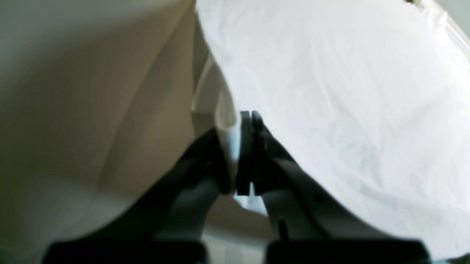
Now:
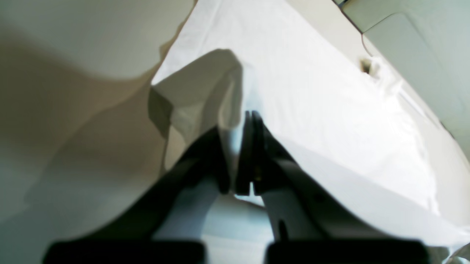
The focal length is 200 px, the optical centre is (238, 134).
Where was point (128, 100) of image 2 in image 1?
[171, 42]
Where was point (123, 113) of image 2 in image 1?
[169, 53]
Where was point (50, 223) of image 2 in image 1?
[130, 133]
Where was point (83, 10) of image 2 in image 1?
out of view
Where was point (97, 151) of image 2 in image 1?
[155, 82]
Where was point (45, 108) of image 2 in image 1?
[111, 52]
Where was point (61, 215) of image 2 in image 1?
[137, 128]
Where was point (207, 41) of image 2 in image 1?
out of view
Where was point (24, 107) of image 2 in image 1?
[96, 52]
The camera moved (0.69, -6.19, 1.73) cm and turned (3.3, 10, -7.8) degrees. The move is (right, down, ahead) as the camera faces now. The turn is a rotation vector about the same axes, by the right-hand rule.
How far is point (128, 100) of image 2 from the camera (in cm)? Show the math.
In image 1: (171, 42)
Lens distortion: small
With the camera's turn undone = (171, 42) rotated by (-3.3, -10, 7.8) degrees = (145, 39)
Disparity in y = 39 - 100 = -61 px
Pixels from centre = 39 - 134 = -95 px
Depth = (focal length * move down - pixels from centre * move ahead) / disparity = (200 * (-6.19) - (-95) * 1.73) / (-61) = (-1238 - (-164.35)) / (-61) = -1073.65 / (-61) = 17.6 cm
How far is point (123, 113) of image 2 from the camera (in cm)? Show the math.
In image 1: (169, 53)
Lens distortion: small
With the camera's turn undone = (169, 53) rotated by (-3.3, -10, 7.8) degrees = (141, 49)
Disparity in y = 49 - 113 = -64 px
Pixels from centre = 49 - 134 = -85 px
Depth = (focal length * move down - pixels from centre * move ahead) / disparity = (200 * (-6.19) - (-85) * 1.73) / (-64) = (-1238 - (-147.05)) / (-64) = -1090.95 / (-64) = 17.0 cm
